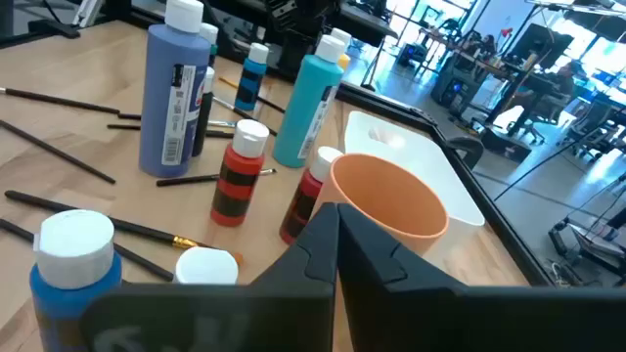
is the purple-blue paint bottle located at (179, 49) more right than the gripper fingers
Yes or no?

No

If you want to line up with the white cap located at (72, 245), is it a left or a right move?

Left

you're the gripper. is the teal bottle located at (318, 79) less than 40 cm from your fingertips? Yes or no?

Yes

Current distance from fingertips to the orange-brown cup located at (368, 184), in cm?

About 11.2 cm

How far is the white cap located at (72, 245) in front of your fingers, counting only the direction they point, in cm?

About 1.2 cm

If the gripper moves 10 cm in the direction it points, is it still short of the purple-blue paint bottle located at (179, 49), or not? Yes or no?

Yes

